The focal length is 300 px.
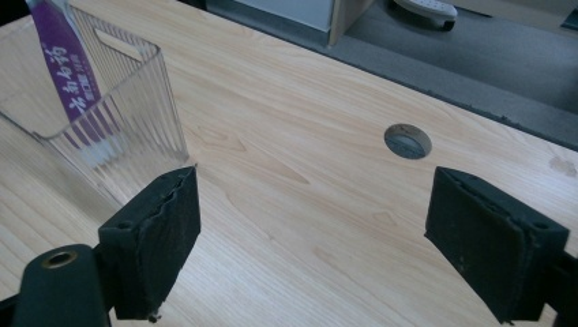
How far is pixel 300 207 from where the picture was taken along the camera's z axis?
0.26 m

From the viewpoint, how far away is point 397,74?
4.360ft

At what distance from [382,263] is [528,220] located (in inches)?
7.28

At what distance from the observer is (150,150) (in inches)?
9.15

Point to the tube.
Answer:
[66, 67]

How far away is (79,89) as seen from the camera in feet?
0.76

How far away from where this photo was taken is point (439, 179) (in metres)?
0.09

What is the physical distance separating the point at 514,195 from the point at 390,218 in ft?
0.41

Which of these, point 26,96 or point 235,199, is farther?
point 26,96

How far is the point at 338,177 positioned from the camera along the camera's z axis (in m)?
0.28

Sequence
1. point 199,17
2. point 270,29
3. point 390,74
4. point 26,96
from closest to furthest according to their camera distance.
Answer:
1. point 26,96
2. point 199,17
3. point 390,74
4. point 270,29

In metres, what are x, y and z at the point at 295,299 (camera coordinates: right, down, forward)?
(0.005, 0.100, 0.217)

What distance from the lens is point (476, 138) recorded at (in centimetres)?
31.8

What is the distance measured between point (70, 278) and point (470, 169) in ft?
1.07

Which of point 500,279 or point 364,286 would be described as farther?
point 364,286

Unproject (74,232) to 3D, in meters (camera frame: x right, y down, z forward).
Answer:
(-0.175, 0.057, 0.241)

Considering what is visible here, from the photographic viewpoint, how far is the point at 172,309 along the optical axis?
8.26 inches

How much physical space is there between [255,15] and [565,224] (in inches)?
61.26
